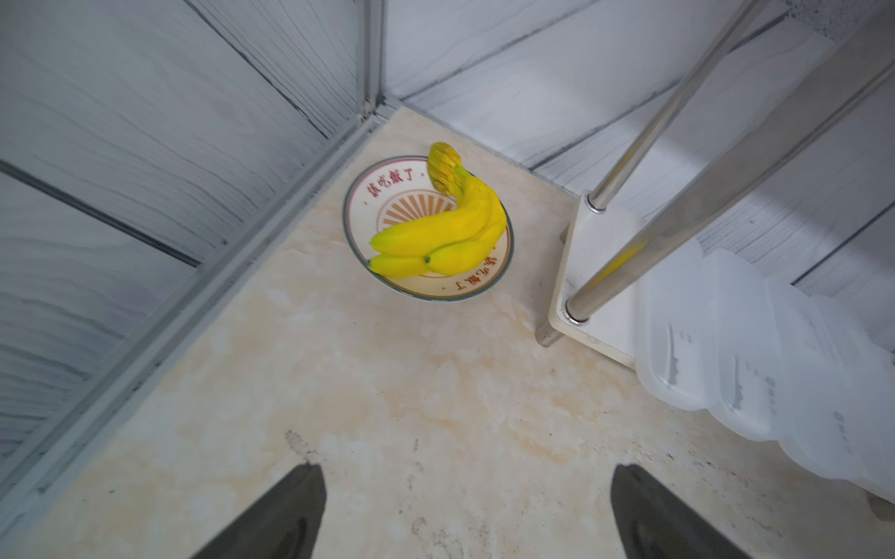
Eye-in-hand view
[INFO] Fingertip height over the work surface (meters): 0.19
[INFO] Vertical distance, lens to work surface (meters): 0.29
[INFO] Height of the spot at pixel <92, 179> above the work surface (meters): 0.07
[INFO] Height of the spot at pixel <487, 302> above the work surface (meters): 0.00
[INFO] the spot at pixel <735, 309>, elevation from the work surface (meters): 0.07
